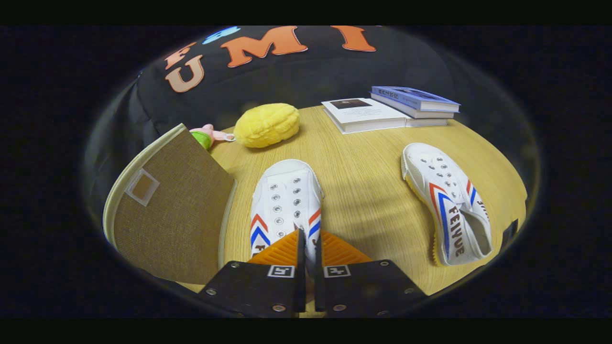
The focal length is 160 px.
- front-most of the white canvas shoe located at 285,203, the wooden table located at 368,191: the white canvas shoe
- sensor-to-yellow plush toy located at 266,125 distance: 12 inches
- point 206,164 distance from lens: 8 inches
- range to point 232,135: 17 inches
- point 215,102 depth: 23 inches
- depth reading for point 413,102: 10 inches
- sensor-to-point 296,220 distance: 6 inches
